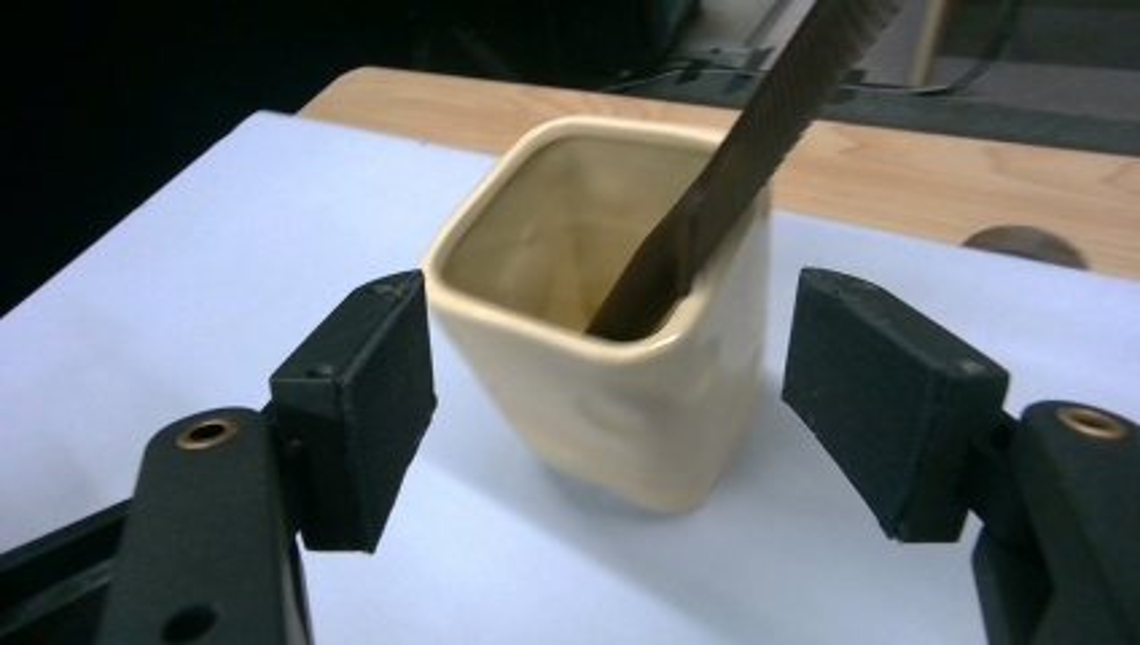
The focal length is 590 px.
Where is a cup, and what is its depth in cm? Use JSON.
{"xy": [627, 409], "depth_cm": 14.6}
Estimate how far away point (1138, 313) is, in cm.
21.9
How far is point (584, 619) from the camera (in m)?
0.20
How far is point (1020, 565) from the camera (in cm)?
6.7
